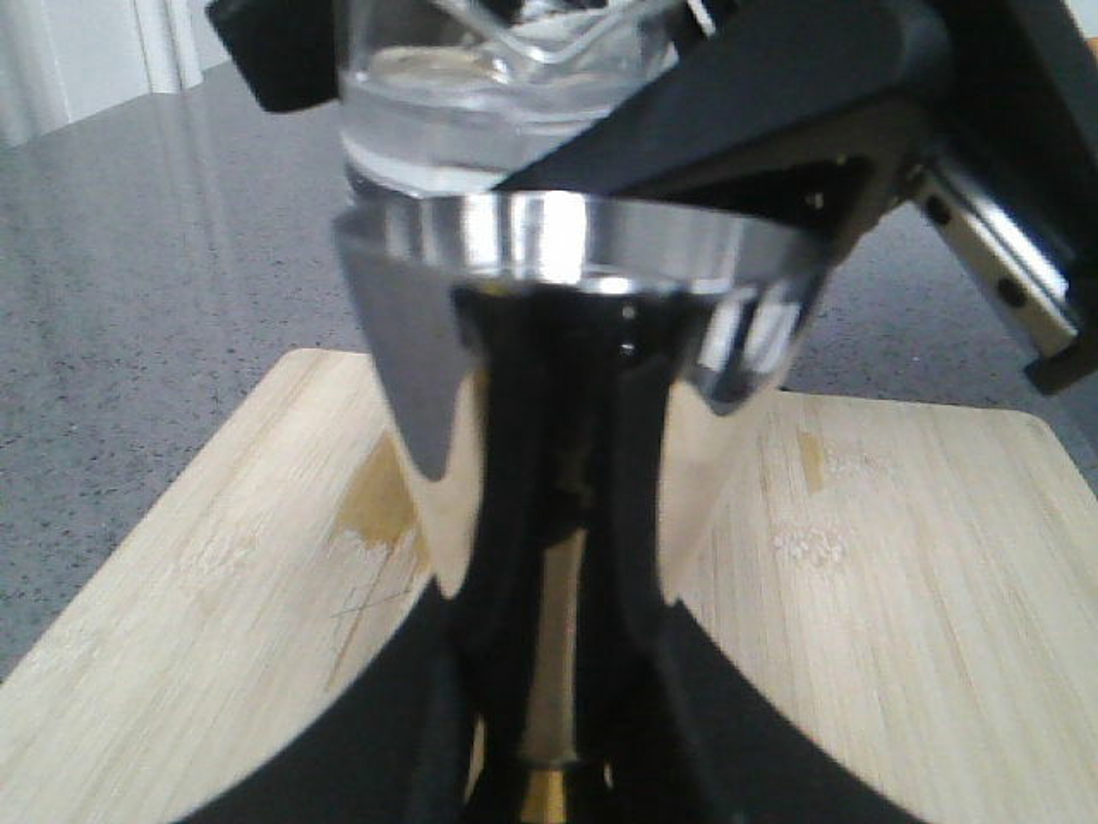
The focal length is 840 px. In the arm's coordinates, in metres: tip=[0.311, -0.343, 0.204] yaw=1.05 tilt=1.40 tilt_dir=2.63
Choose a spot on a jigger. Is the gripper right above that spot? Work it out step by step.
Jigger: at (577, 351)
Where the gripper would land: below the image
Error right in the image ≈ 0.002 m
Error up in the image ≈ -0.032 m (measured parallel to the ground, though from here the point appears above the landing spot)
Image right, in the arm's axes = (cos(yaw), sin(yaw)) = (cos(1.05), sin(1.05)) = (0.498, 0.867)
Image up, in the arm's axes = (-sin(yaw), cos(yaw)) = (-0.867, 0.498)
Move = error right · image right + error up · image up = 0.002 · (0.498, 0.867) + (-0.032) · (-0.867, 0.498) = (0.029, -0.014) m
New position = tip + move = (0.311, -0.343) + (0.029, -0.014) = (0.340, -0.357) m
Distance to move = √(0.029² + (-0.014)²) = 0.032 m
Lined up (within 0.02 m)? 0.032 ≥ 0.02, so no
